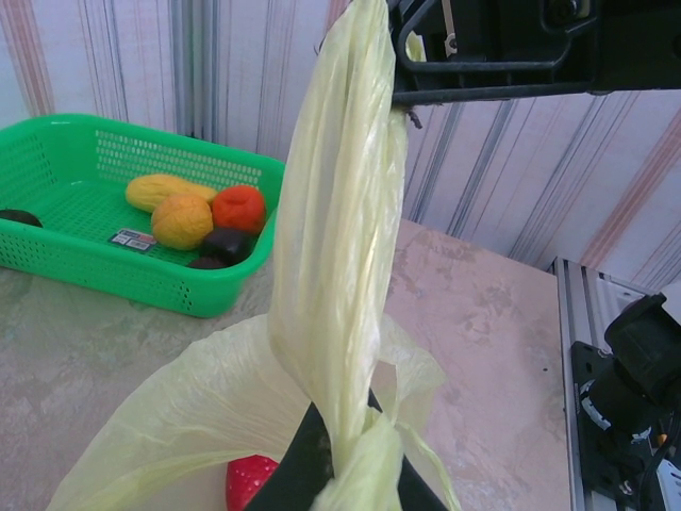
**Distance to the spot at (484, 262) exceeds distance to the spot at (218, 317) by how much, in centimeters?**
19.4 centimeters.

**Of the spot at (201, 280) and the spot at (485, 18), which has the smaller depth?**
The spot at (485, 18).

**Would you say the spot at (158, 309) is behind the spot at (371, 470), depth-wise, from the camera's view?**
Yes.

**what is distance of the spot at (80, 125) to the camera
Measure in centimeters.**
58.0 centimeters.

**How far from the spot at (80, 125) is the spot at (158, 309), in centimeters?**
31.6 centimeters.

